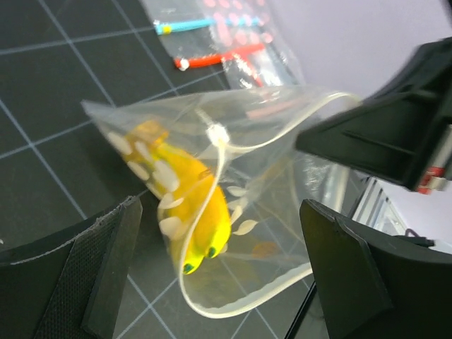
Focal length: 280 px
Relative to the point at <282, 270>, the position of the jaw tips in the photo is higher.
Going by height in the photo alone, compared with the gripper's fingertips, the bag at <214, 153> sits higher.
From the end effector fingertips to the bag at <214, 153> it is 66 mm.
